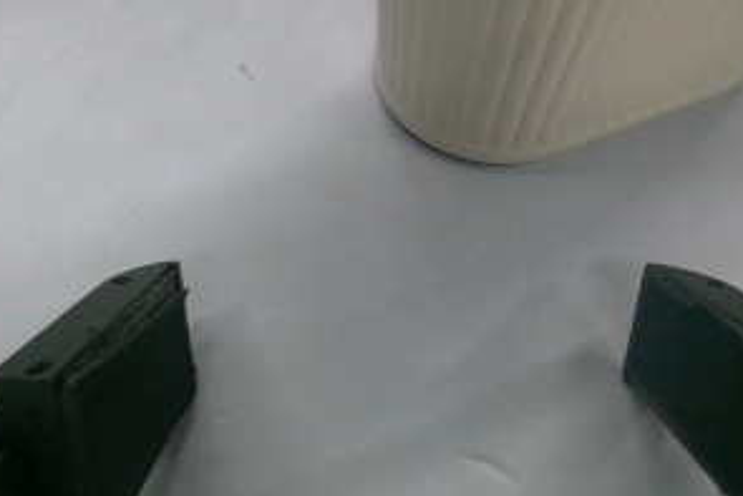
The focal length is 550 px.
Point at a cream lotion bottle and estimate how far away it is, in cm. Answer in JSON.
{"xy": [557, 69], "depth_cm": 9.9}
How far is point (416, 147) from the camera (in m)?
0.124
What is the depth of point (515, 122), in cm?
11.0
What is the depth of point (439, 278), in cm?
11.1
